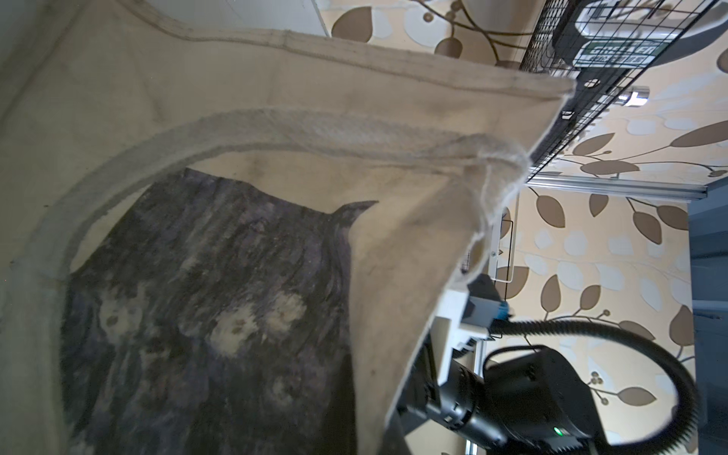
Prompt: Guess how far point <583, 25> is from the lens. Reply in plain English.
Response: Point <583, 25> appears at a camera distance of 24.6 centimetres.

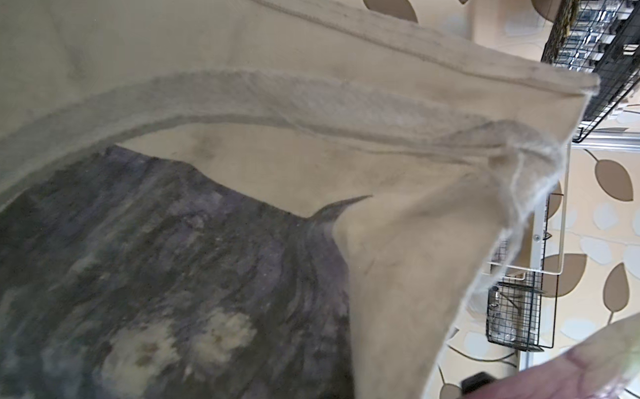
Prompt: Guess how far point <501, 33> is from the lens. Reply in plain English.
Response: Point <501, 33> appears at a camera distance of 53.9 centimetres.

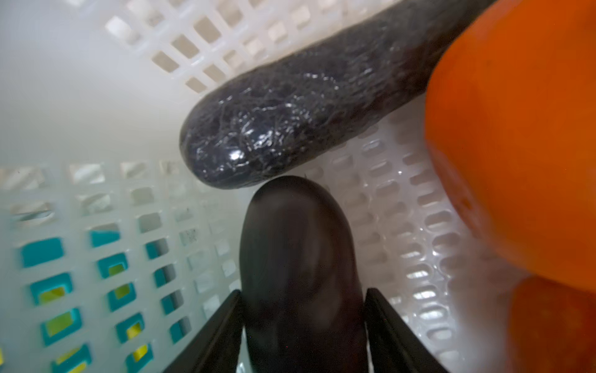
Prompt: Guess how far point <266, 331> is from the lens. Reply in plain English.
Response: Point <266, 331> appears at a camera distance of 7.1 centimetres.

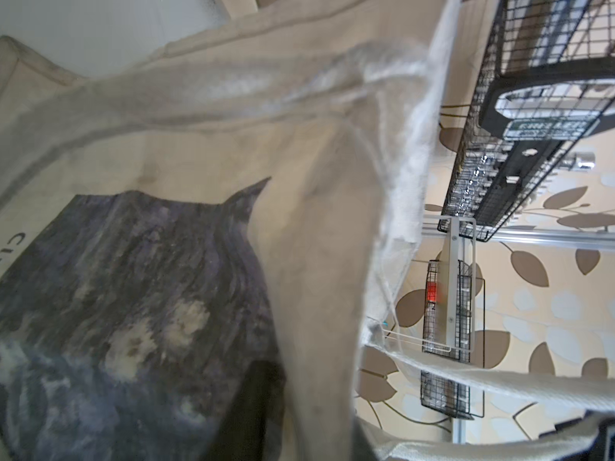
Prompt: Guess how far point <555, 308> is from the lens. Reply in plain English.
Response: Point <555, 308> appears at a camera distance of 75.7 centimetres.

